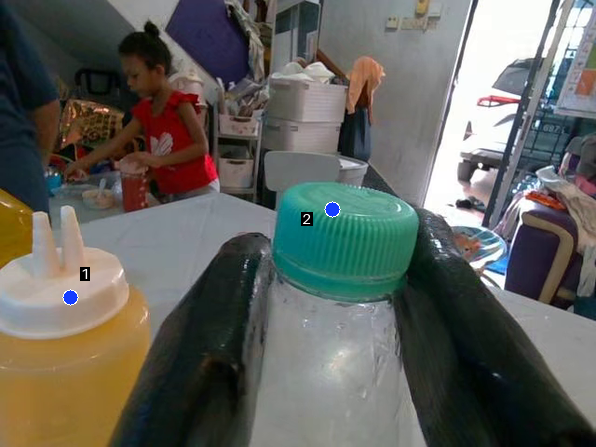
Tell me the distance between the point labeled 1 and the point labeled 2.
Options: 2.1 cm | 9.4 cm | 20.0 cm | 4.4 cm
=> 9.4 cm
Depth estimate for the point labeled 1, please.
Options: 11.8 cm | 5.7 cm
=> 11.8 cm
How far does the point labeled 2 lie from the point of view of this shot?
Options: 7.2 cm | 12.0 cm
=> 7.2 cm
